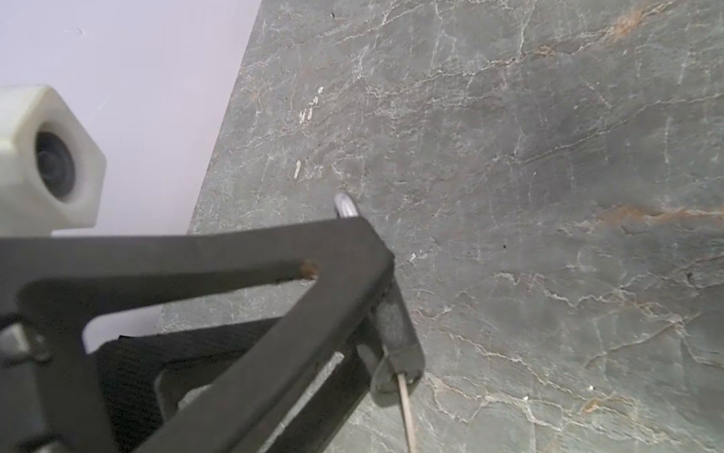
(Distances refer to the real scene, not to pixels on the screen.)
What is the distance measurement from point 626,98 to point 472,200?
0.323 feet

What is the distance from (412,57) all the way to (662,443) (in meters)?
0.283

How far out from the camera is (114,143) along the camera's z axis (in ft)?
1.726

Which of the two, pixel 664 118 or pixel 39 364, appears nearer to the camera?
pixel 39 364

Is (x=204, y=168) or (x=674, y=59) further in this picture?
(x=204, y=168)

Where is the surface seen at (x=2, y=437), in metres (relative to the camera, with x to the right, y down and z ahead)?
(-0.050, 0.028, 0.070)

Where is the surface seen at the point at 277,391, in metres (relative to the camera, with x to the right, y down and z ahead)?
(-0.014, 0.027, 0.080)

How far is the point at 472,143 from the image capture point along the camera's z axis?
0.286m

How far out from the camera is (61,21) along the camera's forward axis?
0.488 meters

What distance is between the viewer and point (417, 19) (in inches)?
13.83

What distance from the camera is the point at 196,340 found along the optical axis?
0.423 feet

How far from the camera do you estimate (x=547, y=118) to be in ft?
0.824

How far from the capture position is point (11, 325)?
0.270 feet

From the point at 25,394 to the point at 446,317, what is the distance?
8.61 inches

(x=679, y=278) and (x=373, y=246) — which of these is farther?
(x=679, y=278)

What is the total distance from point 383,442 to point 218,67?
0.452 meters

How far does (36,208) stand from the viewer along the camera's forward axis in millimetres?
140
